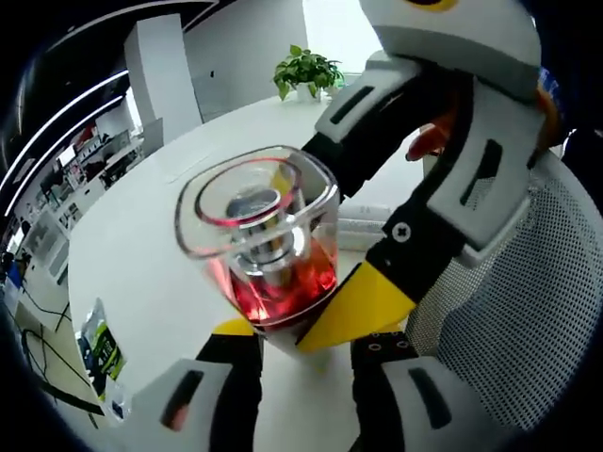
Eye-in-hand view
Q: Estimate the real-world distance between the point at (x=292, y=330) and the point at (x=195, y=130).
A: Approximately 48.0 inches
Q: How much farther into the scene does the point at (x=240, y=73) lie than the point at (x=314, y=113)?
A: Approximately 61.7 inches
Q: Please report the distance between the lens and the point at (x=183, y=175).
A: Approximately 18.3 inches
Q: What's the depth of the point at (x=292, y=330) in this frame?
A: Approximately 2.7 inches
Q: For this image, determine the depth of the point at (x=195, y=130).
A: Approximately 36.5 inches
Q: Estimate the distance that separates the point at (x=222, y=72) and the point at (x=183, y=175).
A: Approximately 127.6 inches
